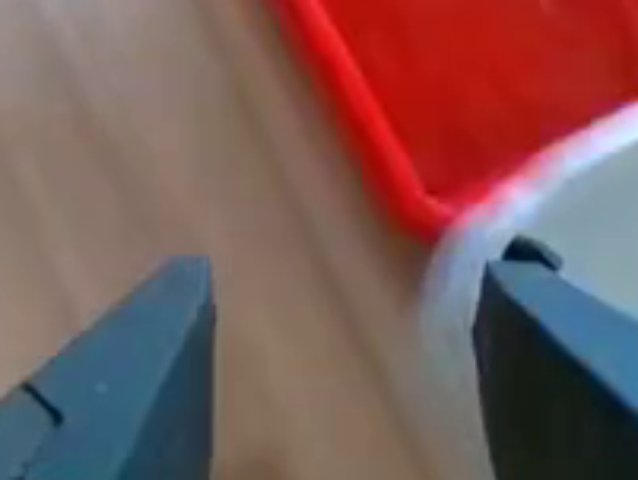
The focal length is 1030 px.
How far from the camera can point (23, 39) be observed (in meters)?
0.341

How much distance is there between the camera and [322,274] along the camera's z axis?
1.131 feet

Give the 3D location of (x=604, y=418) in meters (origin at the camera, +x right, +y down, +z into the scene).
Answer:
(0.021, 0.013, 0.078)

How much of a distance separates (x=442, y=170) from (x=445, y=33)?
0.160 feet

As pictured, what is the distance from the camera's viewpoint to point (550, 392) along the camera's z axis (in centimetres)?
8.7

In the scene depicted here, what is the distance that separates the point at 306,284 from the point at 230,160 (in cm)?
4.8

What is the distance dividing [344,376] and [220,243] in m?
0.058

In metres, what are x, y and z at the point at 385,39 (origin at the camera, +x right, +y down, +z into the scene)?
(0.023, -0.069, 0.353)

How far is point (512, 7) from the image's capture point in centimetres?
35.7

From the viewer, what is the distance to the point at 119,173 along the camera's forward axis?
0.338 metres

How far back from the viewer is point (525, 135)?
352 millimetres

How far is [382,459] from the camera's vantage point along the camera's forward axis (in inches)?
13.24

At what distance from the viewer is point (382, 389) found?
341 mm

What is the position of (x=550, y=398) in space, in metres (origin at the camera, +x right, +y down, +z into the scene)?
(0.019, 0.013, 0.087)

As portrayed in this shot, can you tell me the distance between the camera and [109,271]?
0.332m
